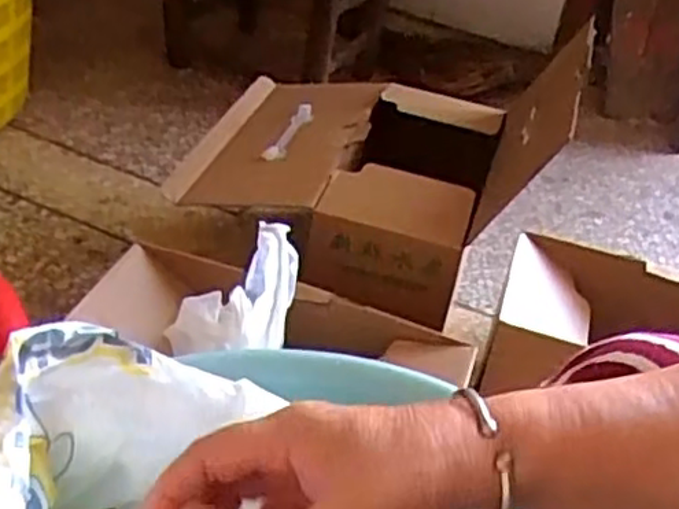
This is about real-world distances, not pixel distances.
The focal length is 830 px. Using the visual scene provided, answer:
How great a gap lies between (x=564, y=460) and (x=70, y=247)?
1090 mm

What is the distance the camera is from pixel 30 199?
1388mm

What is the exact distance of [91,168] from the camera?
1.49 m

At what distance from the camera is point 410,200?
1029mm

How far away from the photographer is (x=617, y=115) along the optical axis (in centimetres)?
175.7

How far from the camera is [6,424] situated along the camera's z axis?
28.2 cm

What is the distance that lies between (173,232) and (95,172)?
0.20 metres

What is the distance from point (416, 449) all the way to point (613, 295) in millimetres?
741

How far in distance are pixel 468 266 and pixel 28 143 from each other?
0.82 m

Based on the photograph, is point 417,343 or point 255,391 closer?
point 255,391

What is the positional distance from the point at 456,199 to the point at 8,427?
846 millimetres

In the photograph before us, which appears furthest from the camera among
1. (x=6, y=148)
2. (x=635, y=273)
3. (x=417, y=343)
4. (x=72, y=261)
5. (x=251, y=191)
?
(x=6, y=148)

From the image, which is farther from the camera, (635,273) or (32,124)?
(32,124)

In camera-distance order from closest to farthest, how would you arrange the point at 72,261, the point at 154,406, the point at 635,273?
the point at 154,406 → the point at 635,273 → the point at 72,261

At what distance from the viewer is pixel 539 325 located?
99.6cm

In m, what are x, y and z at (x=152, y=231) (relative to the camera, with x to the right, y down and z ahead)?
(-0.298, -0.035, 1.362)

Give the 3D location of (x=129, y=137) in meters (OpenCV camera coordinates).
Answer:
(-0.386, -0.213, 1.582)

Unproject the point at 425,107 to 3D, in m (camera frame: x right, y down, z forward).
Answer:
(0.129, -0.215, 1.237)

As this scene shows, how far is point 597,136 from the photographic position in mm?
1721

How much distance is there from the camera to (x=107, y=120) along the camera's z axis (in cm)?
163.5

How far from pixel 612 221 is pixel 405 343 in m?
0.77

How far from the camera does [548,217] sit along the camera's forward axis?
147.1 centimetres

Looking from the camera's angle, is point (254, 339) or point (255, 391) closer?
point (255, 391)
